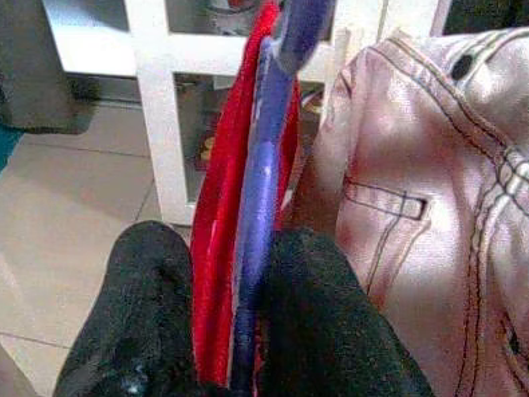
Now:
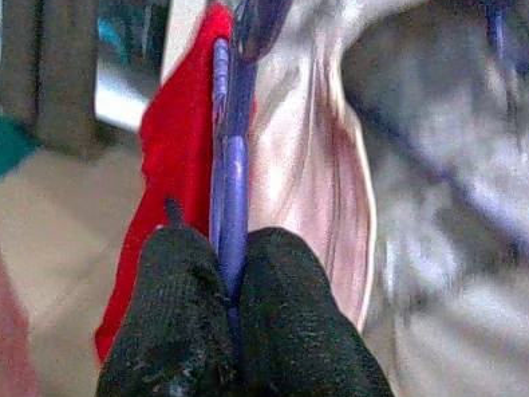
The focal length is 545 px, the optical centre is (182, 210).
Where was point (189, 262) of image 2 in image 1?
on the gripper
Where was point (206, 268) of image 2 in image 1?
on the gripper
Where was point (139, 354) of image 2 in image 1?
on the gripper
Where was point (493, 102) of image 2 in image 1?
out of view
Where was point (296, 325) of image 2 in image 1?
on the gripper
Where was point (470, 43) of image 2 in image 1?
out of view
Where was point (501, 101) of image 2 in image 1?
out of view
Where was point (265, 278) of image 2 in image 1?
on the gripper
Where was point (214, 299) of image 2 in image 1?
on the gripper
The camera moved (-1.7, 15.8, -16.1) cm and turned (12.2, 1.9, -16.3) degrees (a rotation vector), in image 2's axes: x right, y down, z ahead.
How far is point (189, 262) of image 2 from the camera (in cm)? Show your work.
Same point in image 1: it moves with the camera, so can't triangulate
Estimated depth: about 7.8 cm
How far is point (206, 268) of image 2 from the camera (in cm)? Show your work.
Same point in image 1: it moves with the camera, so can't triangulate
Estimated depth: about 7.9 cm
